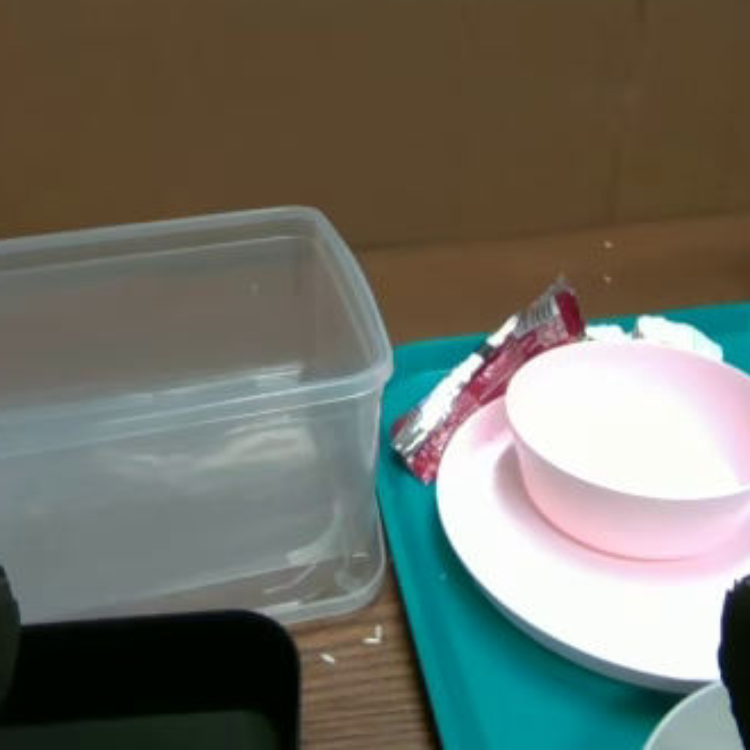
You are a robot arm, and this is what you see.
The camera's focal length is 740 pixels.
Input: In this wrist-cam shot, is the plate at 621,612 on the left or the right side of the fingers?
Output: right
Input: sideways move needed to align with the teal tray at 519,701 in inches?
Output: 2.1 to the right
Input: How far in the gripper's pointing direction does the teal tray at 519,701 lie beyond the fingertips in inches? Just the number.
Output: 4.3
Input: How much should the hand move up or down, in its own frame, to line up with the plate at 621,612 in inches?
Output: 5.8 down
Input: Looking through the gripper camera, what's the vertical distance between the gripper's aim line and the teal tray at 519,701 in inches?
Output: 6.2 down
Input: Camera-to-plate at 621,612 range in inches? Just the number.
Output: 11.2
